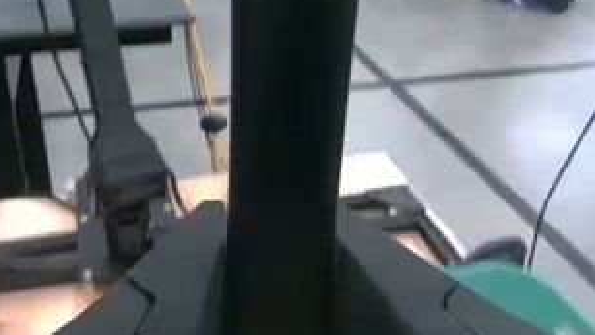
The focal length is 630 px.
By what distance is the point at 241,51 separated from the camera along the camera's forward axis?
79 millimetres

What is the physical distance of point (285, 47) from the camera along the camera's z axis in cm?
7.7

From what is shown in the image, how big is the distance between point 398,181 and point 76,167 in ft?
5.73

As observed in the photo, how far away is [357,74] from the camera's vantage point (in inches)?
129.95

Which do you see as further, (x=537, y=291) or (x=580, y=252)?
(x=580, y=252)

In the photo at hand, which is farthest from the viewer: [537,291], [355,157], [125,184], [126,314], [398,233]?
[355,157]

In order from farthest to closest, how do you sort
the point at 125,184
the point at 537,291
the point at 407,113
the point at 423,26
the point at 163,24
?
the point at 423,26
the point at 407,113
the point at 163,24
the point at 125,184
the point at 537,291

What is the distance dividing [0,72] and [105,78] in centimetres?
50.1

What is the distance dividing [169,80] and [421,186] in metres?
1.40

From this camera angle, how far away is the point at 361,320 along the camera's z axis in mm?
85

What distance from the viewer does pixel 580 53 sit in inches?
142.23

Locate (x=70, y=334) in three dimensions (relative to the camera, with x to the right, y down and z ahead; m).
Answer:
(-0.023, 0.017, 0.061)

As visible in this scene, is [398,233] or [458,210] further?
[458,210]

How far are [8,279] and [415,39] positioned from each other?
10.872 ft

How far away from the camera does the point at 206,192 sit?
0.87m

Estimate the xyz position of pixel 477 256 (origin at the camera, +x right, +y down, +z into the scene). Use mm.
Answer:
(202, 100, 753)

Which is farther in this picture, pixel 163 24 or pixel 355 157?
pixel 163 24

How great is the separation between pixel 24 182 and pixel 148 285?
1212mm

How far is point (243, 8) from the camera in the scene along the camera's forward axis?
0.08m

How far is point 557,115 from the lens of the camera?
2.99 metres

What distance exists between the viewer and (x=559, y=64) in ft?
11.41

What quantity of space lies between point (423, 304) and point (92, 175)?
2.122 ft

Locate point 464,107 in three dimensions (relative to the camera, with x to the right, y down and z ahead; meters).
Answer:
(0.766, -0.286, 3.033)
